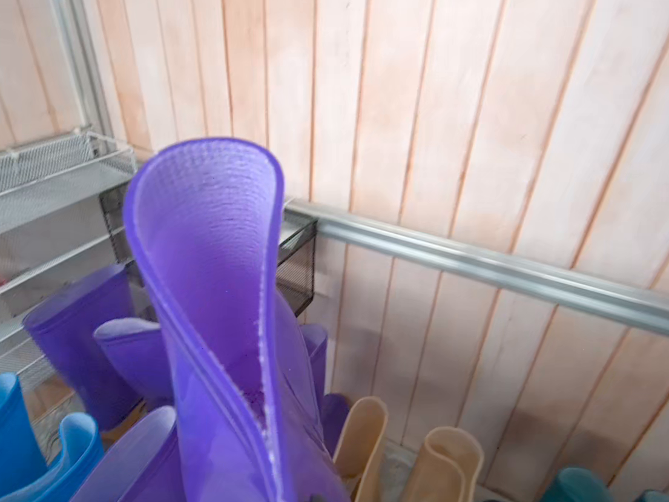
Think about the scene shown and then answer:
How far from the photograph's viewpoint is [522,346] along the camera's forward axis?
573mm

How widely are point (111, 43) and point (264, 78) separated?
33.9cm

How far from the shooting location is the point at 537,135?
0.477 meters

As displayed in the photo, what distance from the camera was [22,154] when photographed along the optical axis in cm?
59.7

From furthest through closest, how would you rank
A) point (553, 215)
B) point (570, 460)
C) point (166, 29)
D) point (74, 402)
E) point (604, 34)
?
point (74, 402) → point (166, 29) → point (570, 460) → point (553, 215) → point (604, 34)

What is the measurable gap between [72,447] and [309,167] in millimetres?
454

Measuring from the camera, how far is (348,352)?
2.445 feet

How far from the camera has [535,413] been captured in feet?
1.957

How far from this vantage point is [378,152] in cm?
57.1

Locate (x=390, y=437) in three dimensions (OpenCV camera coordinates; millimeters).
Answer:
(103, 335, 764)

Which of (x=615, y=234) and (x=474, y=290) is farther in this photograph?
(x=474, y=290)

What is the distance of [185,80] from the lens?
26.57 inches

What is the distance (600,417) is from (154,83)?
2.739 ft

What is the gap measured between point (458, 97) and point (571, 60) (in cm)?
11.1

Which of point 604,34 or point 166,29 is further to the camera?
point 166,29

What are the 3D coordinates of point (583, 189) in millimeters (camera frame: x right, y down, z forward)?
(266, -59, 473)

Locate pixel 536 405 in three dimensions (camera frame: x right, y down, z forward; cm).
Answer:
(28.4, 20.7, 59.0)

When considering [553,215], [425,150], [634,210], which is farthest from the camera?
[425,150]

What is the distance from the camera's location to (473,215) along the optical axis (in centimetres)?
54.4

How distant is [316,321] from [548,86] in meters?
0.484

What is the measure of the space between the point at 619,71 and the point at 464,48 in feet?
0.479

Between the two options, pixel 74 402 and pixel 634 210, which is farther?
pixel 74 402

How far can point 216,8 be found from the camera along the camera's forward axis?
1.954 ft
